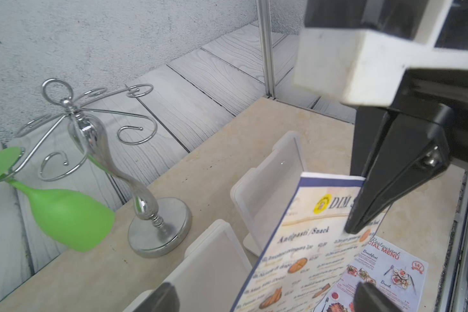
Query: Does the ray from the fingers go within 1.7 centimeters of the DIM SUM INN menu at (304, 258)? Return a boolean.
Result: false
Query: How far past the fingertips, in the pointing direction, is the DIM SUM INN menu at (304, 258)? Measure in centimeters. Reply in plain English.
Result: The DIM SUM INN menu at (304, 258) is 4.0 centimeters ahead.
